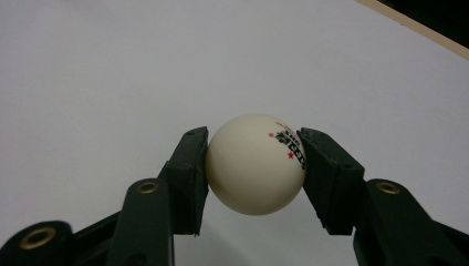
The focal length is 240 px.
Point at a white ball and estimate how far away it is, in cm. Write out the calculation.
Location: (256, 157)
Endpoints: (256, 114), (256, 214)
Size in the image = 214 - 114 = 100 px
Actual size ≈ 3.6 cm
Depth = focal length · actual size / size in the image = 240 · 3.6 / 100 = 8.6 cm
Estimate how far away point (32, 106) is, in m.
0.18
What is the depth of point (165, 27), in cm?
25.0
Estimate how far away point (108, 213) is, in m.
0.15
